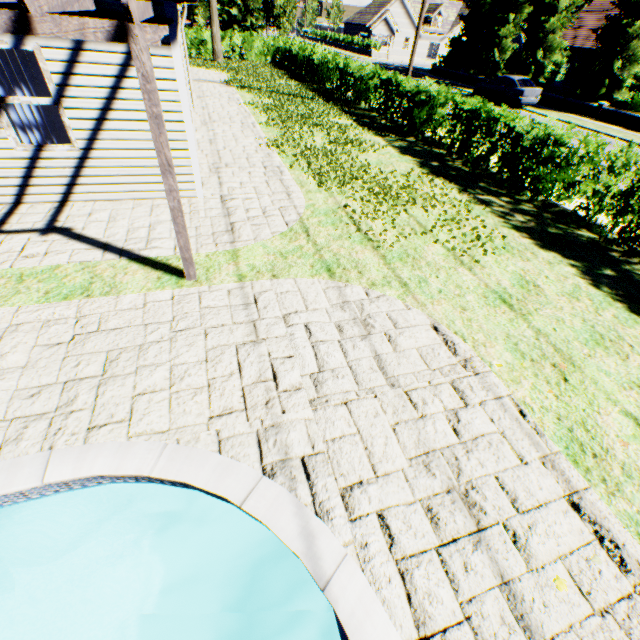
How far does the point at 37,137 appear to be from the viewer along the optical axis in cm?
609

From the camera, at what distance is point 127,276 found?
16.6ft

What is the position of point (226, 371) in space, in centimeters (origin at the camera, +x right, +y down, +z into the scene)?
(-114, 63, 389)

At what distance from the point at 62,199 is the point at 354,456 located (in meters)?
7.64

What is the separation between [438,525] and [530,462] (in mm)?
1312

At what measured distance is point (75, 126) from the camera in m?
5.90

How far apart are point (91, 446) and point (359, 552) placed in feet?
8.71

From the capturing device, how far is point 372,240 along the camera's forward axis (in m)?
6.55

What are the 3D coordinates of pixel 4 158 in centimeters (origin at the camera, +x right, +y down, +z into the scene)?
(-582, -298, 591)

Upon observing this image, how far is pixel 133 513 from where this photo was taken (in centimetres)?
381

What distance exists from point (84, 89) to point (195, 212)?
259 cm

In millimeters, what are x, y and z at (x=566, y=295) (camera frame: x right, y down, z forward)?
(4438, -441, 5762)

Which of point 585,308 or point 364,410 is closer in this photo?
point 364,410

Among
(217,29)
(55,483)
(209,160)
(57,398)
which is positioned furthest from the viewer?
(217,29)

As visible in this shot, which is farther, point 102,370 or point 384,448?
point 102,370

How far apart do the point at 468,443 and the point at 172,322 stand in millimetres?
3988

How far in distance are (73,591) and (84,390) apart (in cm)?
322

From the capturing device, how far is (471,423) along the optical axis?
3.66 meters

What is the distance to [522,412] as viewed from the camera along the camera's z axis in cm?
383

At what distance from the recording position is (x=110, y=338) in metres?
4.11

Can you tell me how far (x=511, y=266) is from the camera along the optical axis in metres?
6.34

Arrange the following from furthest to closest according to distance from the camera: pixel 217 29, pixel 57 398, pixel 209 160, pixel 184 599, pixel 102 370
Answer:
pixel 217 29 → pixel 209 160 → pixel 184 599 → pixel 102 370 → pixel 57 398

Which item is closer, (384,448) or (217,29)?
(384,448)
